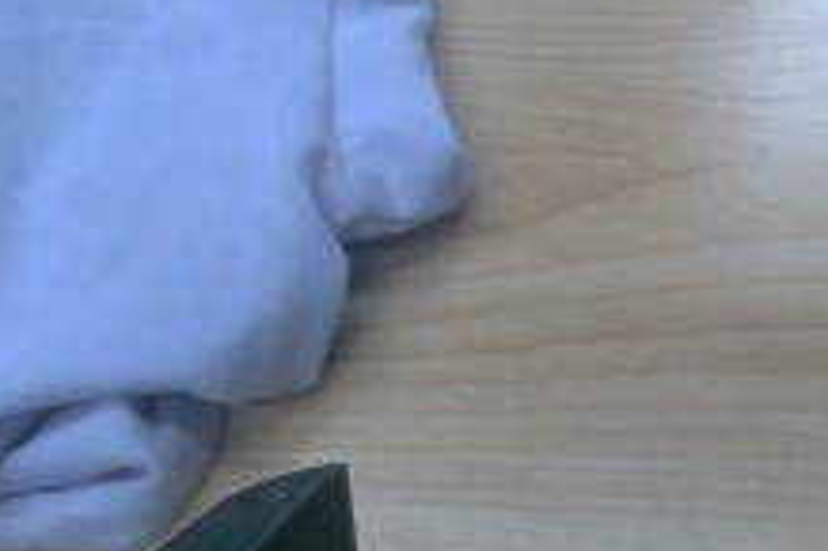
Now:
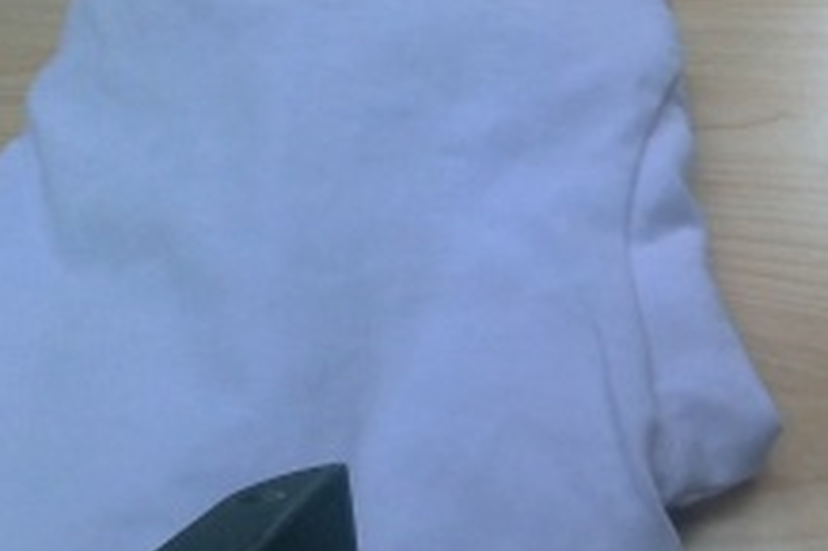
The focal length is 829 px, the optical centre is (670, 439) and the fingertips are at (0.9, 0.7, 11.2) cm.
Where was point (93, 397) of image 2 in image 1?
out of view
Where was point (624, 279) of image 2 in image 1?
[321, 35]
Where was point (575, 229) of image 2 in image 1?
[280, 3]
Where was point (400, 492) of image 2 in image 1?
[61, 218]
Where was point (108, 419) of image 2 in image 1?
out of view
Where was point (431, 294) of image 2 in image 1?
[117, 55]
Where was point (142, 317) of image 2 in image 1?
out of view
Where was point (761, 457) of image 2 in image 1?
[451, 194]
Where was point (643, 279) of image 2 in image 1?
[342, 36]
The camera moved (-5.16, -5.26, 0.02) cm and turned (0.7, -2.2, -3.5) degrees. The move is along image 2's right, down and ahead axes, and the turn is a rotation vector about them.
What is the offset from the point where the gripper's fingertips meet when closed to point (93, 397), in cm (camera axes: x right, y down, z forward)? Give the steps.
In image 1: out of view, so can't triangulate
Estimated depth ≈ 16.1 cm
Right of the camera = (x - centre x) · depth / focal length = (93 - 670) · 16.1 / 829 = -11.2 cm
Down from the camera = (y - centre y) · depth / focal length = (397 - 439) · 16.1 / 829 = -0.8 cm
From the fingertips = (right, down, depth) - fingertips = (-11.2, -0.8, 16.1) - (0.9, 0.7, 11.2) = (-12.1, -1.5, 4.9) cm
Between the fingers? no
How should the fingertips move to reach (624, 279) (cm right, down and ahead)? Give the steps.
In image 1: (321, 35)
Lens distortion: small
Without the rotation = (321, 35) rotated by (-0.7, 2.2, 3.5) degrees = (384, 34)
Shift in y = 34 - 279 = -245 px
Pixels from centre = 34 - 439 = -405 px
Depth = (focal length · move down - pixels from centre · move ahead) / shift = (829 · (-5.26) - (-405) · 0.02) / (-245) = (-4360.54 - (-8.1)) / (-245) = -4352.44 / (-245) = 17.8 cm
Right of the camera = (x - centre x) · depth / focal length = (624 - 670) · 17.8 / 829 = -1.0 cm
Down from the camera = (y - centre y) · depth / focal length = (279 - 439) · 17.8 / 829 = -3.4 cm
From the fingertips = (right, down, depth) - fingertips = (-1.0, -3.4, 17.8) - (0.9, 0.7, 11.2) = (-1.9, -4.1, 6.6) cm
Between the fingers? no
